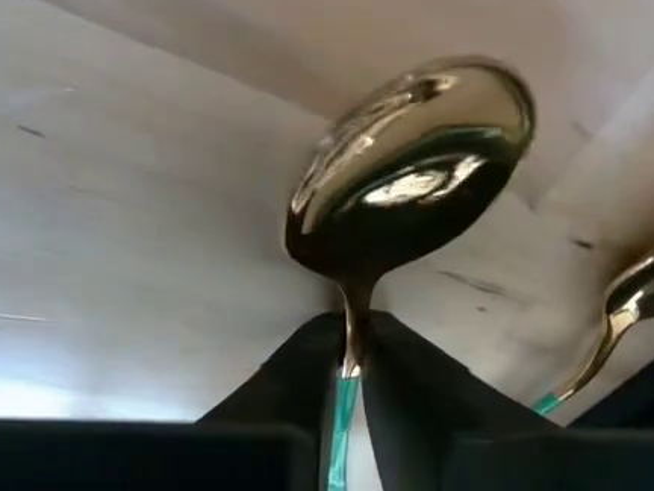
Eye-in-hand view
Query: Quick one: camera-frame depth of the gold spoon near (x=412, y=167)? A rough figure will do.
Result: Approximately 85 millimeters
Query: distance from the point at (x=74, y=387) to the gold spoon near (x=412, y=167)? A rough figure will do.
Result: Approximately 89 millimeters
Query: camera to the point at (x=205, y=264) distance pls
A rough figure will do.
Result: Approximately 95 millimeters
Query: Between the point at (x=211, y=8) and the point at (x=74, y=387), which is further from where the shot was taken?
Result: The point at (x=74, y=387)
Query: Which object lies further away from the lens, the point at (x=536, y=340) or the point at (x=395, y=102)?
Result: The point at (x=536, y=340)
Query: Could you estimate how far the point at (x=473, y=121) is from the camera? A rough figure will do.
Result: Approximately 83 millimeters
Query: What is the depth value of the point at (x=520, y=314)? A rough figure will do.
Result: Approximately 117 millimeters
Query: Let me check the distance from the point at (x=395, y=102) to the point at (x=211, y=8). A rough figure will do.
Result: Approximately 32 millimeters
